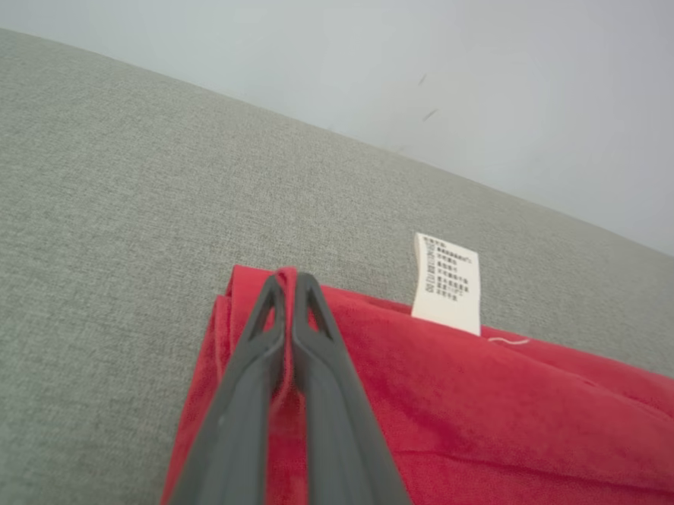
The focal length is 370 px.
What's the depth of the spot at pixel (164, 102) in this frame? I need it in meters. 0.245 m
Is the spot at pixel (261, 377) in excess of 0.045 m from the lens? Yes
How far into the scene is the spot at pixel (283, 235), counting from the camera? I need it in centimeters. 18.2 cm
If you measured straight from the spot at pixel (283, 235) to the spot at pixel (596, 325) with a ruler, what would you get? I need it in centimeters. 19.3 cm
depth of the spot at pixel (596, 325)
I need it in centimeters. 23.7 cm
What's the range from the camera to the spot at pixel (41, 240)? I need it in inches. 5.0 in
